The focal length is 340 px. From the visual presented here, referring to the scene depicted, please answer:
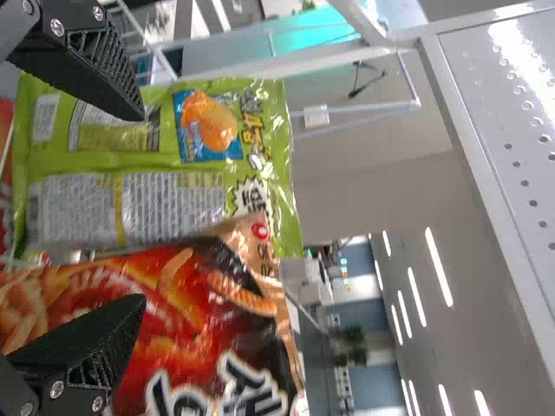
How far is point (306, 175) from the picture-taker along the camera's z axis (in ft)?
5.104

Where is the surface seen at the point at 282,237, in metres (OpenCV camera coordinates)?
(0.001, 0.026, 0.274)

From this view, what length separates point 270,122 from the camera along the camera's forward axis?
294mm

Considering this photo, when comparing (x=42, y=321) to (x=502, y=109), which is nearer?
(x=42, y=321)

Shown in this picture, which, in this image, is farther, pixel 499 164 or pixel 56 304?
pixel 499 164

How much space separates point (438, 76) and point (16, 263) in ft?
1.202

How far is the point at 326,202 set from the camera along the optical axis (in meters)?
1.712

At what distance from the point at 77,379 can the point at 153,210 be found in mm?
153

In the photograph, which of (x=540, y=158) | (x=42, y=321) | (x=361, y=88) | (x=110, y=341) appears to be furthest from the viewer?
(x=361, y=88)

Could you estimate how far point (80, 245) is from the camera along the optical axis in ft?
0.793

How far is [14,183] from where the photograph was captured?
0.851 ft

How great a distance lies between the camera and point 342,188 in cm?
161.6

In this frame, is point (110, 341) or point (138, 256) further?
point (138, 256)

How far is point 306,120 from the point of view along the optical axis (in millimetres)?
1624

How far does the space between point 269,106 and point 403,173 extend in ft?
4.467

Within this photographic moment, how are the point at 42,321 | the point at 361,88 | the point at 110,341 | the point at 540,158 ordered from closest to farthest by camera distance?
the point at 110,341 → the point at 42,321 → the point at 540,158 → the point at 361,88

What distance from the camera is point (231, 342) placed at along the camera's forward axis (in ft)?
0.668

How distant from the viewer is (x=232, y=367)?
0.198 metres

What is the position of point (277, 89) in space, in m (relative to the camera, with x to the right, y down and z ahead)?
(-0.004, -0.106, 0.310)

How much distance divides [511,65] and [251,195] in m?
0.244

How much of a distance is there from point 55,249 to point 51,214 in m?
0.025

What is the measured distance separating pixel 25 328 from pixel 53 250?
0.211 ft

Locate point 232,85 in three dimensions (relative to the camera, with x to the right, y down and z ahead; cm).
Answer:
(-4.2, -10.6, 29.9)
